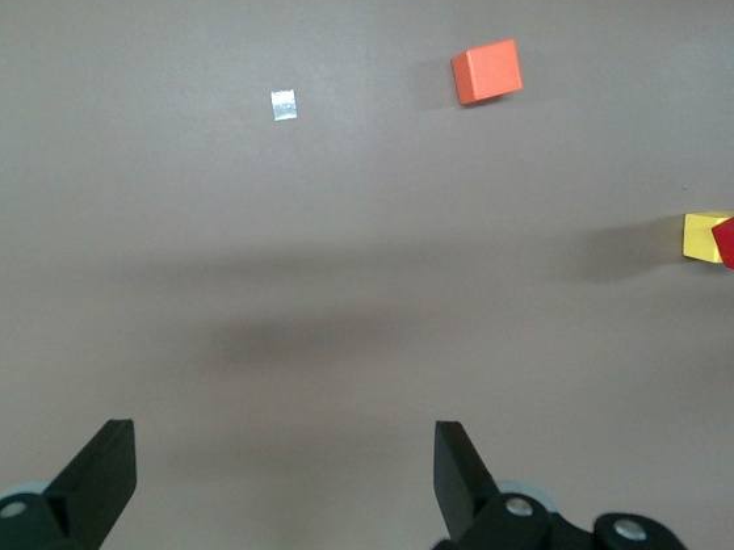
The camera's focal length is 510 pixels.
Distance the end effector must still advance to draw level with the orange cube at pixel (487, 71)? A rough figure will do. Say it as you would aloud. three hundred fifty-three millimetres
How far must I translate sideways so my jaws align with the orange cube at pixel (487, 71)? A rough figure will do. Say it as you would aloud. right one hundred seventy-seven millimetres
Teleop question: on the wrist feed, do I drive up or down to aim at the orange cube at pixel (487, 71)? up
